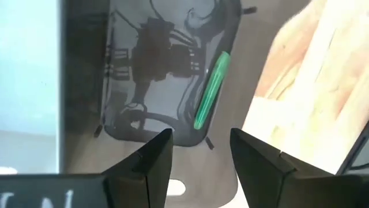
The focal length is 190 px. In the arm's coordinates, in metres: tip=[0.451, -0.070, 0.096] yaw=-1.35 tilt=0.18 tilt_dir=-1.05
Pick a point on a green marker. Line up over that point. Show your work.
Green marker: at (209, 88)
Where the gripper would land: (179, 96)
Offset right in the image ≈ 0.031 m
Offset up in the image ≈ 0.010 m
Image right, in the arm's axes = (cos(yaw), sin(yaw)) = (cos(-1.35), sin(-1.35)) = (0.219, -0.976)
Image up, in the arm's axes = (-sin(yaw), cos(yaw)) = (0.976, 0.219)
Move = offset right · image right + offset up · image up = 0.031 · (0.219, -0.976) + 0.010 · (0.976, 0.219) = (0.017, -0.028) m
New position = tip + move = (0.451, -0.070) + (0.017, -0.028) = (0.468, -0.098) m
Distance to move = √(0.017² + (-0.028)²) = 0.033 m
Lined up before the move (within 0.02 m)? 0.033 ≥ 0.02, so no
